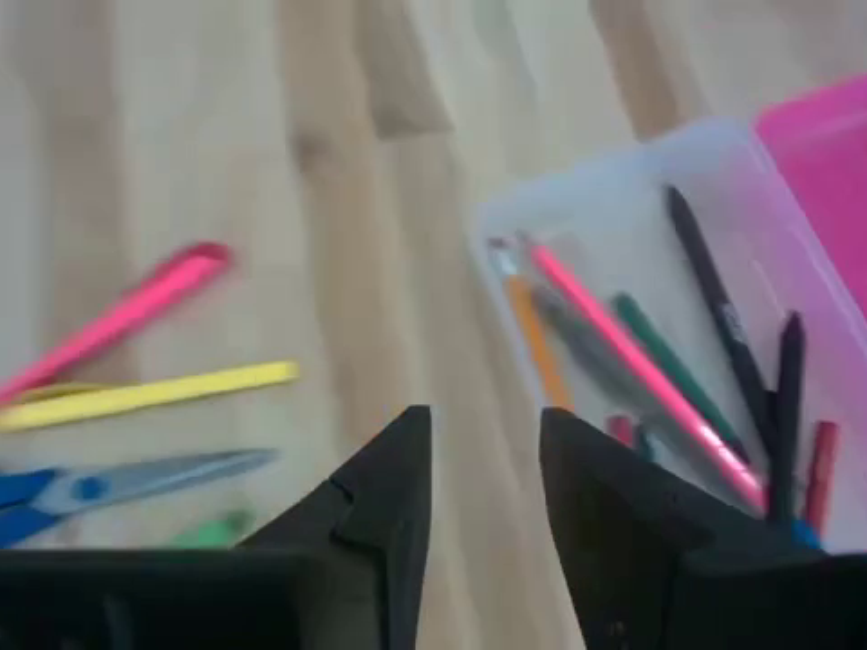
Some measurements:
To narrow the gap between the green pen at <629, 313> and the pink pen at <199, 262> by nudging only the pink pen at <199, 262>, which side of the pink pen at <199, 262> do you touch, right or left, in the camera's view?

Left

Suppose the left side of the image were blacked out. Would the pink pen at <199, 262> be hidden?

Yes

